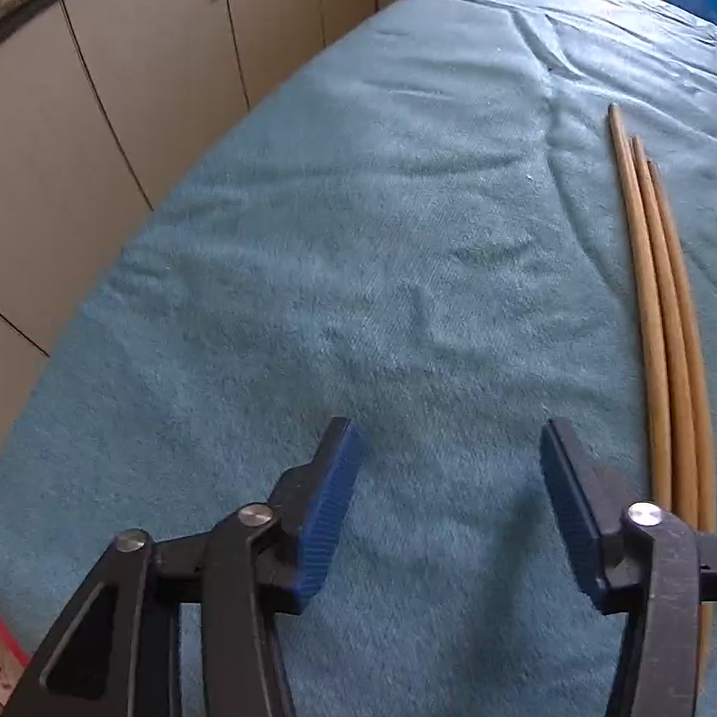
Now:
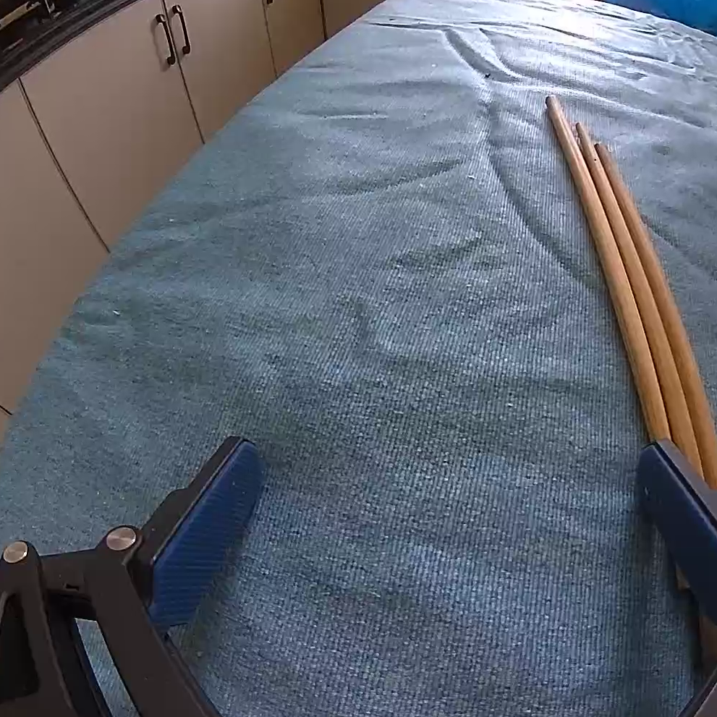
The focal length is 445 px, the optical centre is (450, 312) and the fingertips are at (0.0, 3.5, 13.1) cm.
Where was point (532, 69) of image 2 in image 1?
[594, 69]
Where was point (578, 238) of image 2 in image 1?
[620, 254]
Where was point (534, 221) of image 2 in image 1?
[583, 231]
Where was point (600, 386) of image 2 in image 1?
[621, 400]
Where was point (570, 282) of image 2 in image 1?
[608, 297]
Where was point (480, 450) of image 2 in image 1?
[513, 444]
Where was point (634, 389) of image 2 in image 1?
[647, 406]
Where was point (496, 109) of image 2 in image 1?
[557, 107]
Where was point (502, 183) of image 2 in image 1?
[558, 189]
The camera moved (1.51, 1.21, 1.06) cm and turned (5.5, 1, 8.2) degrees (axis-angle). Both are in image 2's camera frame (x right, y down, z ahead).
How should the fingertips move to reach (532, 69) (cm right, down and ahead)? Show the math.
In image 1: (594, 69)
Lens distortion: too large to triangulate
Depth ≈ 26.3 cm
Right of the camera ≈ 5.5 cm
Down from the camera ≈ -16.3 cm
From the fingertips = (right, down, depth) - fingertips = (5.5, -16.3, 26.3) - (0.0, 3.5, 13.1) = (5.5, -19.8, 13.2) cm
Would closing now pinch that exact spot? no
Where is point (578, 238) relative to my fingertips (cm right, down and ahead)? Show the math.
In image 1: (620, 254)
Lens distortion: small
With the camera's turn undone = (620, 254) rotated by (-5.5, -1, -8.2) degrees = (603, 274)
Parallax in y = 274 - 238 = 36 px
Pixels from centre = 274 - 312 = -38 px
Depth = (focal length · move down - pixels from centre · move ahead) / parallax = (445 · 1.21 - (-38) · 1.06) / 36 = (538.45 - (-40.28)) / 36 = 578.73 / 36 = 16.1 cm
Right of the camera ≈ 4.8 cm
Down from the camera ≈ -2.8 cm
From the fingertips = (right, down, depth) - fingertips = (4.8, -2.8, 16.1) - (0.0, 3.5, 13.1) = (4.8, -6.3, 3.0) cm
Would closing now pinch that exact spot? no
